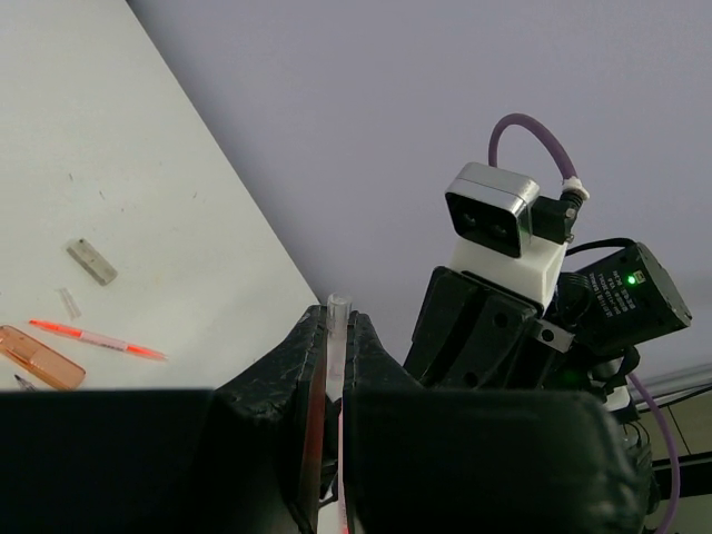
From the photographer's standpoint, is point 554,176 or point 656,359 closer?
point 554,176

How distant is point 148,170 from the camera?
23.90 inches

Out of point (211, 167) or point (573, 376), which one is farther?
point (211, 167)

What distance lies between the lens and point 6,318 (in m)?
0.40

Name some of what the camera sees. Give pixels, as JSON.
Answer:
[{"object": "clear cap", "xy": [336, 313]}]

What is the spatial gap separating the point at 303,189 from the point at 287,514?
29.32 inches

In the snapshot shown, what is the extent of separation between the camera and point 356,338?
0.11 metres

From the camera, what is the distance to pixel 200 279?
60.2cm

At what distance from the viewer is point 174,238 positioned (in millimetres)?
594

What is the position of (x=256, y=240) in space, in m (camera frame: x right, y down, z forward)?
(-0.168, -0.051, 0.737)

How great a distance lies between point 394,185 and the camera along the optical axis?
0.73 metres

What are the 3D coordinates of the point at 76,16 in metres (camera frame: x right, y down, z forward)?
(-0.399, -0.363, 0.616)

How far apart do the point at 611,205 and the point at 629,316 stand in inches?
17.83

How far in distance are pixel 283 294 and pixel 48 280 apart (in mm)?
354

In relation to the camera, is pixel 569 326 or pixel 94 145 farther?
pixel 94 145

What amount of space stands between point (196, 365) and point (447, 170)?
47.0 cm

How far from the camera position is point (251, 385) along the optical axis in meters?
0.08

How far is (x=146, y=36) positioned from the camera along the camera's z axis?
724mm
